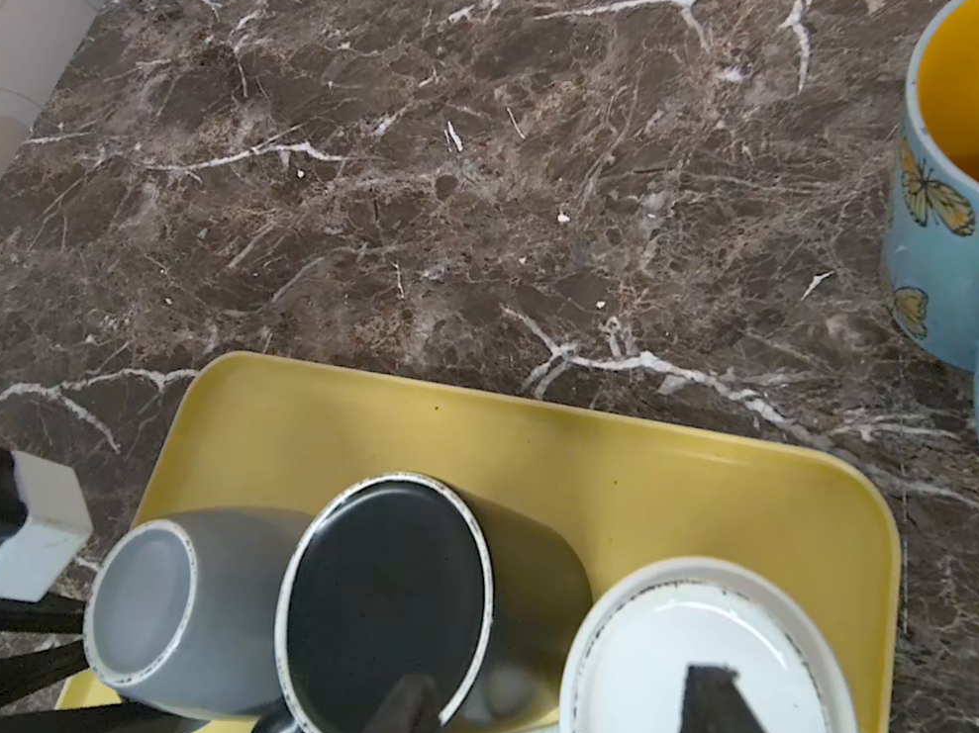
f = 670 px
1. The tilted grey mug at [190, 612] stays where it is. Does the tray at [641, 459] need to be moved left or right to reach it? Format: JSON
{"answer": "left"}
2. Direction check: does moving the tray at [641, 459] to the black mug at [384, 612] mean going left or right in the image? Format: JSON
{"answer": "left"}
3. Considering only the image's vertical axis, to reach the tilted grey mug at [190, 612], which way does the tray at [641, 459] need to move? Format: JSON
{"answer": "down"}
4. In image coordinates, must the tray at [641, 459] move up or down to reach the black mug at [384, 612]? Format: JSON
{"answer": "down"}
